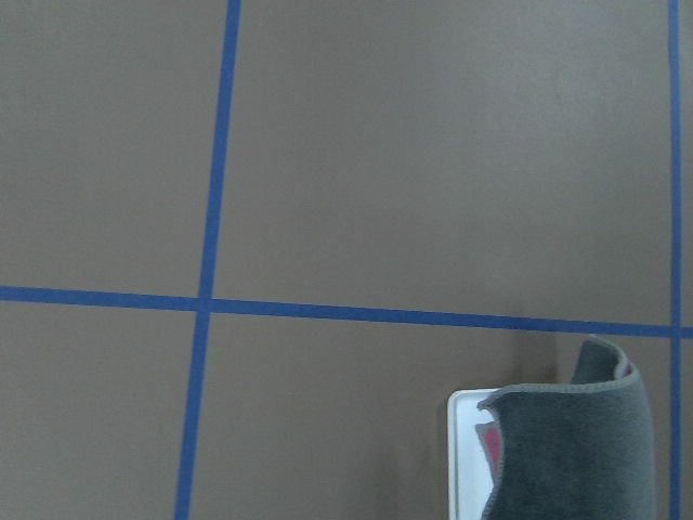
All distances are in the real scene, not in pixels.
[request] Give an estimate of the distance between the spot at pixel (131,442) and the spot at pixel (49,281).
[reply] about 0.123 m
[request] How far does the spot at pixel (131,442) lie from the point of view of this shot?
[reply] about 0.342 m
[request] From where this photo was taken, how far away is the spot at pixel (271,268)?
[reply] about 0.372 m
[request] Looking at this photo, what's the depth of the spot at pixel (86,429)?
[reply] about 0.337 m
